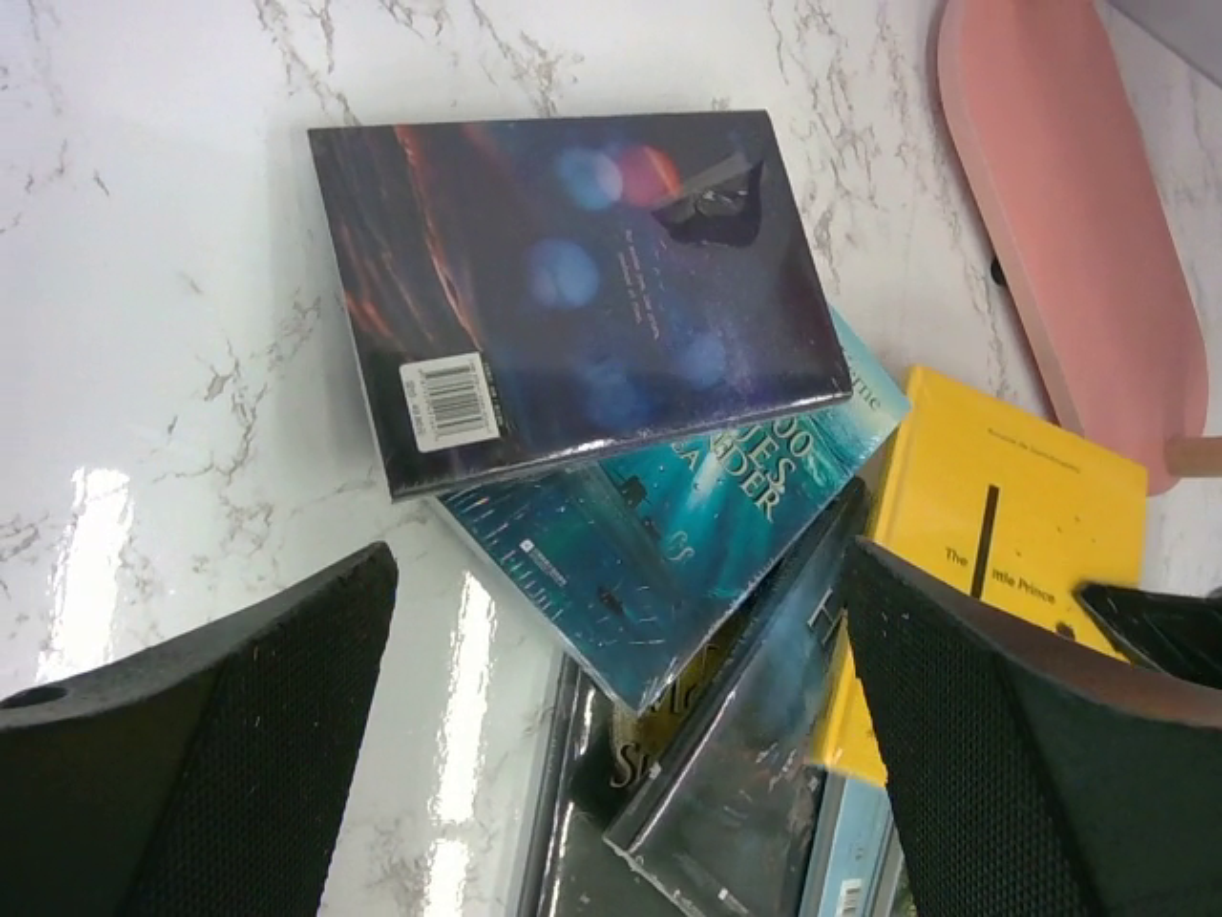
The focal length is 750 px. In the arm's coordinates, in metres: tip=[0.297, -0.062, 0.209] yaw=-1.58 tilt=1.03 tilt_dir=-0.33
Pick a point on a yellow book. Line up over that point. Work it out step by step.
Yellow book: pixel (999, 501)
Spot straight below the gripper: (407, 534)
Error right in the image ≈ 0.288 m
Error up in the image ≈ 0.014 m
Image right, in the arm's axes = (cos(yaw), sin(yaw)) = (cos(-1.58), sin(-1.58)) = (-0.009, -1.000)
Image up, in the arm's axes = (-sin(yaw), cos(yaw)) = (1.000, -0.009)
Move = error right * image right + error up * image up = 0.288 * (-0.009, -1.000) + 0.014 * (1.000, -0.009) = (0.011, -0.288) m
New position = tip + move = (0.297, -0.062) + (0.011, -0.288) = (0.308, -0.350) m
Length of the move = sqrt(0.011^2 + (-0.288)^2) = 0.288 m
Lined up before moving (within 0.02 m)? 0.288 >= 0.02, so no
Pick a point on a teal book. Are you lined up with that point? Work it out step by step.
Teal book: pixel (638, 549)
Spot straight below the gripper: (407, 534)
Error right in the image ≈ 0.091 m
Error up in the image ≈ -0.007 m
Image right, in the arm's axes = (cos(yaw), sin(yaw)) = (cos(-1.58), sin(-1.58)) = (-0.009, -1.000)
Image up, in the arm's axes = (-sin(yaw), cos(yaw)) = (1.000, -0.009)
Move = error right * image right + error up * image up = 0.091 * (-0.009, -1.000) + (-0.007) * (1.000, -0.009) = (-0.008, -0.091) m
New position = tip + move = (0.297, -0.062) + (-0.008, -0.091) = (0.289, -0.153) m
Length of the move = sqrt((-0.008)^2 + (-0.091)^2) = 0.091 m
Lined up (within 0.02 m)? 0.091 >= 0.02, so no
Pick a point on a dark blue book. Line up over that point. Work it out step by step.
Dark blue book: pixel (575, 287)
Spot straight below the gripper: (407, 534)
Error right in the image ≈ 0.058 m
Error up in the image ≈ 0.104 m
Image right, in the arm's axes = (cos(yaw), sin(yaw)) = (cos(-1.58), sin(-1.58)) = (-0.009, -1.000)
Image up, in the arm's axes = (-sin(yaw), cos(yaw)) = (1.000, -0.009)
Move = error right * image right + error up * image up = 0.058 * (-0.009, -1.000) + 0.104 * (1.000, -0.009) = (0.103, -0.059) m
New position = tip + move = (0.297, -0.062) + (0.103, -0.059) = (0.400, -0.121) m
Length of the move = sqrt(0.103^2 + (-0.059)^2) = 0.119 m
Lined up before moving (within 0.02 m)? 0.119 >= 0.02, so no
